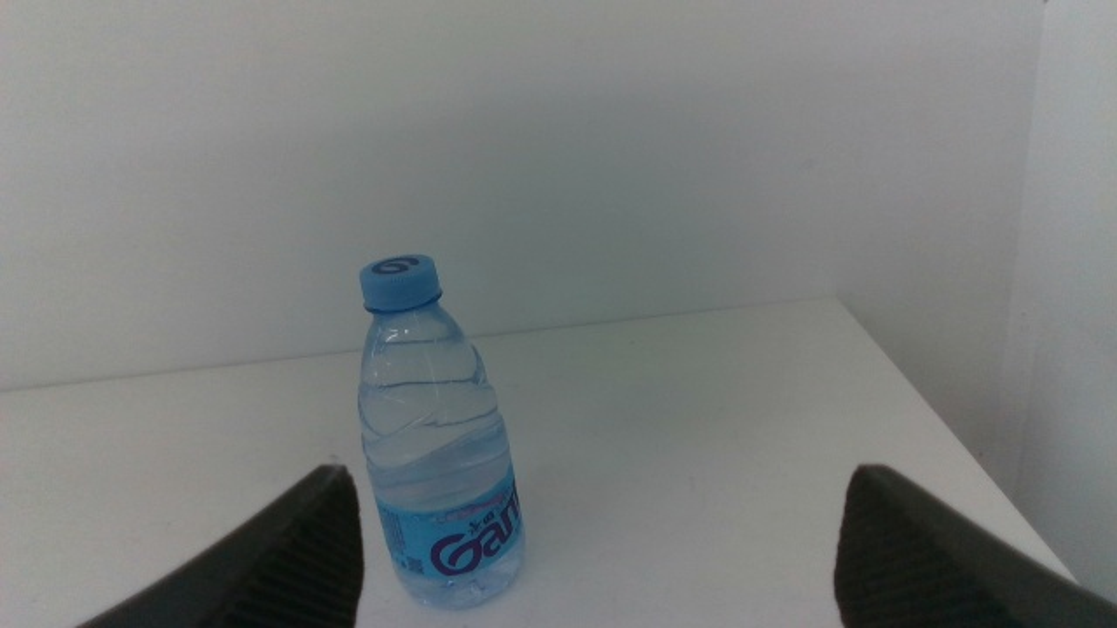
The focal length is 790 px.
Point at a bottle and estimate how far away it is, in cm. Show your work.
Pixel: (431, 424)
Endpoints: (363, 447), (499, 416)
Apparent span = sqrt((499 - 363)**2 + (447 - 416)**2) = 139 px
True span ~ 6.2 cm
Depth = focal length * true span / apparent span = 790 * 6.2 / 139 = 35.2 cm
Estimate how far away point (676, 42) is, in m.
0.571
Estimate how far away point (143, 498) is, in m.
0.495
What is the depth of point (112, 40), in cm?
57.1
